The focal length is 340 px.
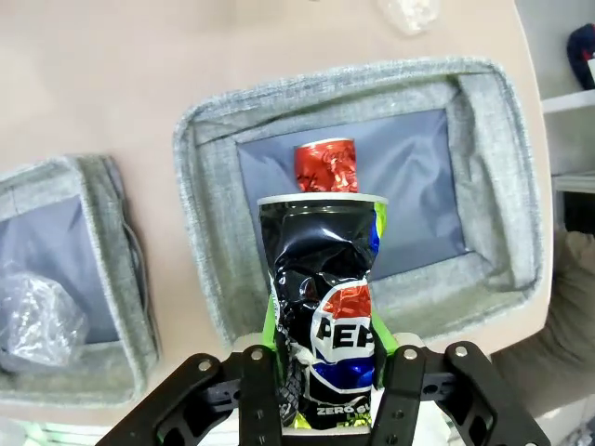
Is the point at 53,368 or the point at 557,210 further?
the point at 557,210

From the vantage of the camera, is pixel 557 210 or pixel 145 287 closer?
pixel 145 287

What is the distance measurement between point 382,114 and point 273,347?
25.2 centimetres

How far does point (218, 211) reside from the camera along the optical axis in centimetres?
29.0

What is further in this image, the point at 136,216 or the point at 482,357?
the point at 136,216

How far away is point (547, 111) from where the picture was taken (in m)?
1.157

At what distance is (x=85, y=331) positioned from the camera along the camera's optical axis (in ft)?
0.946

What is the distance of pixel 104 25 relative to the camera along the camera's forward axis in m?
0.262

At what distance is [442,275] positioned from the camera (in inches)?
12.81

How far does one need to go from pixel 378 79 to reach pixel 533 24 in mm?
1622

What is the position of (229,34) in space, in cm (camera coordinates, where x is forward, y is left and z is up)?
(28.0, 6.9, 18.4)

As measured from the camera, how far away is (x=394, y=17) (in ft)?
0.934

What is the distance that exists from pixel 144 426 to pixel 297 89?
22.1cm

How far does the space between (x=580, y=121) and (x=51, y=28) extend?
1910 millimetres

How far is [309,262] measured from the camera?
0.360ft

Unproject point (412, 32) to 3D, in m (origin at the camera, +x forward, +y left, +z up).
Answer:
(0.298, -0.115, 0.203)

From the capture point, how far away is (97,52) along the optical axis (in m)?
0.265

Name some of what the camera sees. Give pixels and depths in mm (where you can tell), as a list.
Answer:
- dented red can (325, 166): 258 mm
- dented dark-blue can (321, 301): 110 mm
- square grey woven-fabric bin (209, 233)
